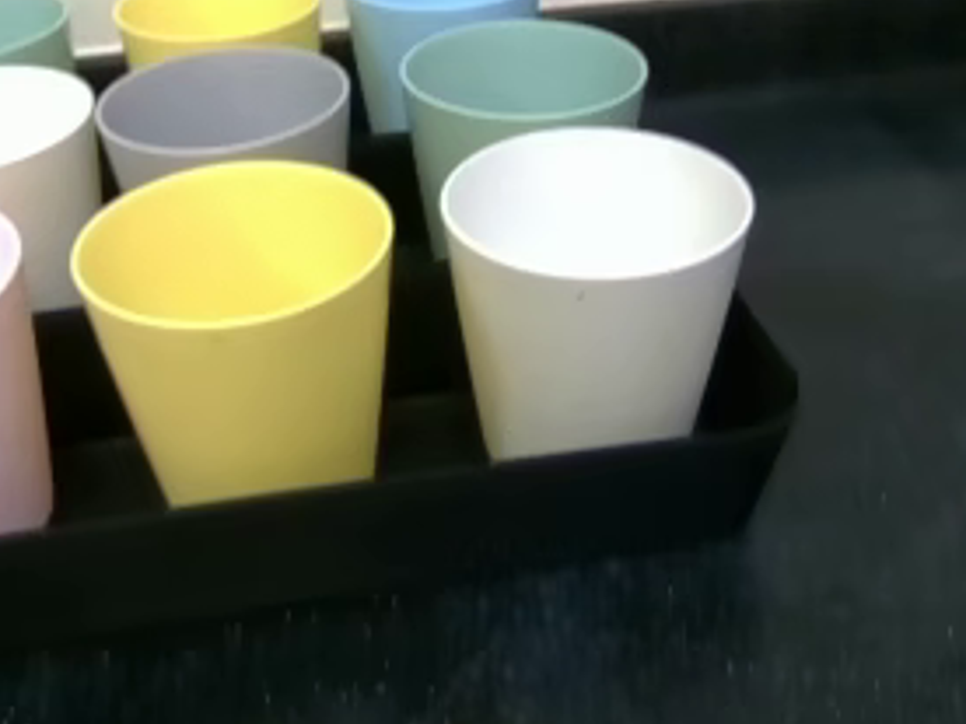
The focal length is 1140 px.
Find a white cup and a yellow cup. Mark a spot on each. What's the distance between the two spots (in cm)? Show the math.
White cup: at (596, 215), depth ≈ 30.1 cm
Yellow cup: at (229, 260), depth ≈ 29.0 cm
Offset across the image ≈ 9.6 cm
Depth offset = 30.1 - 29.0 = 1.1 cm
Distance = √(offset across the image² + depth offset²) = √(9.6² + 1.1²) = 9.7 cm
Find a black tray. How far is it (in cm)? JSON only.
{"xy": [138, 564], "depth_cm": 26.5}
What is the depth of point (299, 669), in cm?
26.9
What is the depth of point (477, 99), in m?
0.365
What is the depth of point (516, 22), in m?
0.363
